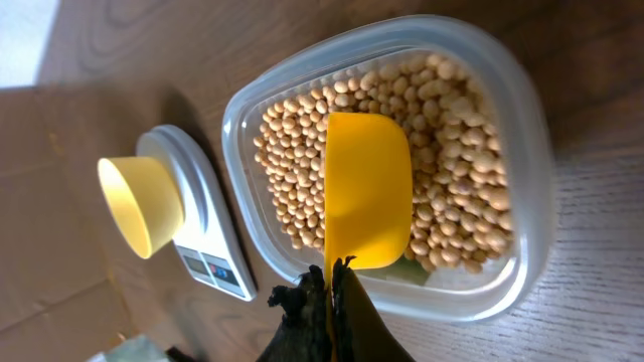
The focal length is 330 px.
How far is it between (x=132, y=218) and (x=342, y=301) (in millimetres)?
408

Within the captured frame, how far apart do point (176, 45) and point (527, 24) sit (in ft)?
1.031

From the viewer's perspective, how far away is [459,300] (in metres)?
0.127

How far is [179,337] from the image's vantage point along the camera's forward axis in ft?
2.357

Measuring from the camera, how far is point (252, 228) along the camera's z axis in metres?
0.205

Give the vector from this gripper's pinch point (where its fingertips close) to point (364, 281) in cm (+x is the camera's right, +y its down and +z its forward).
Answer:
(2.3, 1.6, 6.7)

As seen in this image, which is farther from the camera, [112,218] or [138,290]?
[138,290]

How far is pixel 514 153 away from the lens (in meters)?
0.099

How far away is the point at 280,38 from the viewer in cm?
23.9

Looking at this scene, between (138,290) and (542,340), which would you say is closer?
(542,340)

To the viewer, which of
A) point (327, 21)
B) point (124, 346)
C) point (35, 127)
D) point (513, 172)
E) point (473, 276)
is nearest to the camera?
point (513, 172)

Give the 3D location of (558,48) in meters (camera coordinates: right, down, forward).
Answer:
(0.101, -0.055, 0.136)

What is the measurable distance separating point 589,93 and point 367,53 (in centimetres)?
9.5

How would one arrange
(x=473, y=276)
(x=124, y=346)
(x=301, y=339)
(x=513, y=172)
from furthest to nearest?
(x=124, y=346) → (x=473, y=276) → (x=513, y=172) → (x=301, y=339)

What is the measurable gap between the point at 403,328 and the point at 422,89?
0.641 ft

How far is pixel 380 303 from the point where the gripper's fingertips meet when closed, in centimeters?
6.6

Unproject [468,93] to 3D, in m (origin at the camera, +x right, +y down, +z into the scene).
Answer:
(0.053, -0.031, 0.116)

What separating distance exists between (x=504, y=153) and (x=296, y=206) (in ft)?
0.403

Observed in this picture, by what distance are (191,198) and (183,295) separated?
1.096 feet

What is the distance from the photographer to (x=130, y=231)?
398 millimetres

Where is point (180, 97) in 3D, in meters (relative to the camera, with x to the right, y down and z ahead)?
(-0.154, -0.092, 0.363)

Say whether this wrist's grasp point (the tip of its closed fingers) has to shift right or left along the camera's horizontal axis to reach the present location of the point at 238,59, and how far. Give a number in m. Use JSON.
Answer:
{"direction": "left", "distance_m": 0.068}

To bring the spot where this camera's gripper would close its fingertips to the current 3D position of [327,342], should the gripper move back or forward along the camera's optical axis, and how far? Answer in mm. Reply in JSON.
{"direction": "back", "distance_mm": 33}

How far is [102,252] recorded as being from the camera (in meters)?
1.002

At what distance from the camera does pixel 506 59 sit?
0.091 meters

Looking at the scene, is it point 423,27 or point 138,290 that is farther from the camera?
point 138,290

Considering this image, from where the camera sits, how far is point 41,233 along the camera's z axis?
2.969 ft
